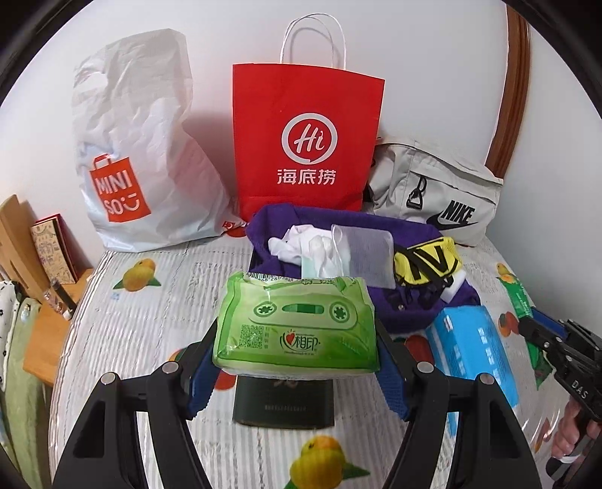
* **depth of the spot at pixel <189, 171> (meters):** 0.269
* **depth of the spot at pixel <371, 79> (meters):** 0.252
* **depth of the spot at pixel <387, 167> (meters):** 0.382
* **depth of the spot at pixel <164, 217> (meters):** 0.278
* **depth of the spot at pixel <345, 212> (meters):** 0.392
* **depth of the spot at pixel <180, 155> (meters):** 0.243
